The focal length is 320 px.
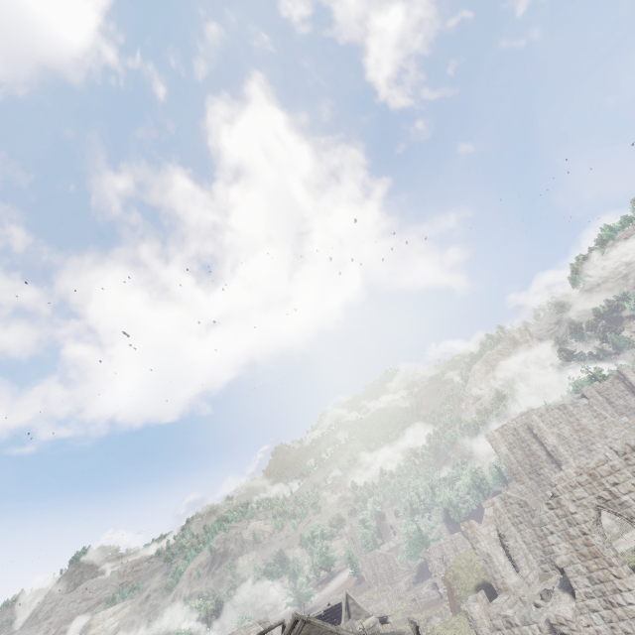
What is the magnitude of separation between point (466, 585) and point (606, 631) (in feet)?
52.0

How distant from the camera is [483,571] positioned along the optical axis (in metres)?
28.1

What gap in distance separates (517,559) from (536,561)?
6.18 ft

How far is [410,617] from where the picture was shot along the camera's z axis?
57.9 feet

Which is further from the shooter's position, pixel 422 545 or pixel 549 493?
pixel 422 545

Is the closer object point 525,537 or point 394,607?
point 525,537

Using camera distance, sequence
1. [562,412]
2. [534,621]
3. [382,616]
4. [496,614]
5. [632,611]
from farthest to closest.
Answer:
[382,616]
[562,412]
[496,614]
[534,621]
[632,611]

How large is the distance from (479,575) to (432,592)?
83.6 ft

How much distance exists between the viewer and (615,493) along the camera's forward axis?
16.2m

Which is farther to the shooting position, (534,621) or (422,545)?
(422,545)

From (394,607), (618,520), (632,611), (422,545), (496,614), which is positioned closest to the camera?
(632,611)

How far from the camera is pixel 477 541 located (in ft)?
79.9

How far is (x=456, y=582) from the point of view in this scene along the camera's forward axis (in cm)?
2962

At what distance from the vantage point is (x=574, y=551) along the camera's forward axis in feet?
55.7

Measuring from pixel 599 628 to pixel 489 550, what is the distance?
8.14m

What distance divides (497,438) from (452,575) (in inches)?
608

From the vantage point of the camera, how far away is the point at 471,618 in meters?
19.8

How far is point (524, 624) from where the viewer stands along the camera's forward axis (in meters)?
18.0

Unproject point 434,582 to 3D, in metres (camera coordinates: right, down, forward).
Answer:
(18.31, 41.69, 49.88)

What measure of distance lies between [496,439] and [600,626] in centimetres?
2343

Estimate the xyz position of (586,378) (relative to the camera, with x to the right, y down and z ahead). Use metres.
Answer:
(38.37, 8.69, 45.22)

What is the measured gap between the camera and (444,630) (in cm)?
2580

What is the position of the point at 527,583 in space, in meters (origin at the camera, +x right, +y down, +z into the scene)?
(15.78, 20.03, 23.88)
